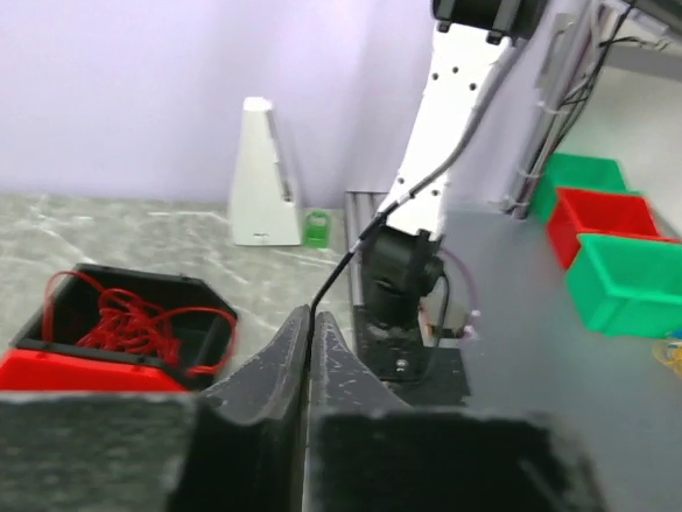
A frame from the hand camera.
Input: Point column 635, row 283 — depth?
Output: 26.3 inches
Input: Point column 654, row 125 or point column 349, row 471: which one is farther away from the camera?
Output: point column 654, row 125
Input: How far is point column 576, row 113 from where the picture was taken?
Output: 28.2 inches
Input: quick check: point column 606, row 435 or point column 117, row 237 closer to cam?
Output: point column 606, row 435
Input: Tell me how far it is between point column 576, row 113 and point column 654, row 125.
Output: 6.2 inches
